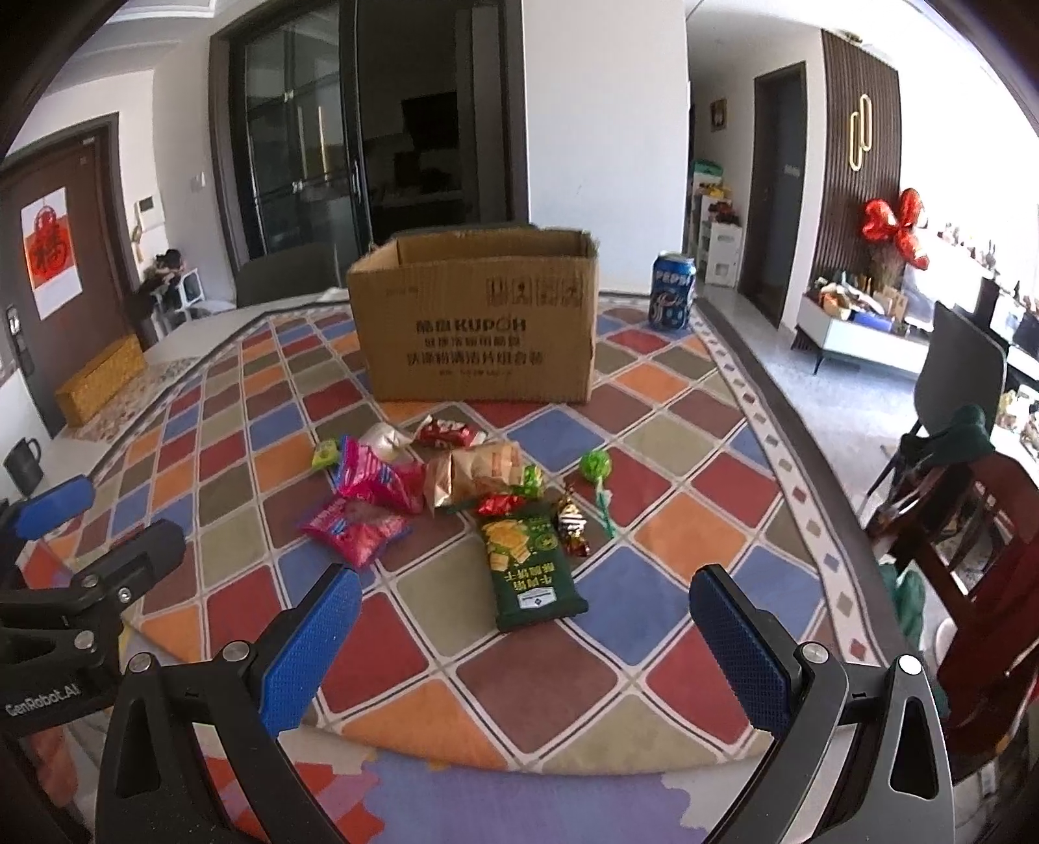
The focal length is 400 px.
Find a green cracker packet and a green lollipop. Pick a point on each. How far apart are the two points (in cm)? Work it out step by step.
Green cracker packet: at (532, 575), depth ≈ 22.7 cm
Green lollipop: at (597, 464), depth ≈ 30.1 cm
Offset across the image ≈ 8.0 cm
Depth offset = 30.1 - 22.7 = 7.4 cm
Total distance = sqrt(offset across the image^2 + depth offset^2) = sqrt(8.0^2 + 7.4^2) = 10.9 cm
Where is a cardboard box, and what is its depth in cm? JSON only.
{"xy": [481, 311], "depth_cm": 33.8}
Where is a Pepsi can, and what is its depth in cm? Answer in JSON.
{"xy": [673, 271], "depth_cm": 48.4}
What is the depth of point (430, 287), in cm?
32.5
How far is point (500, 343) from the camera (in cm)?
35.9
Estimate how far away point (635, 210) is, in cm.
127.8
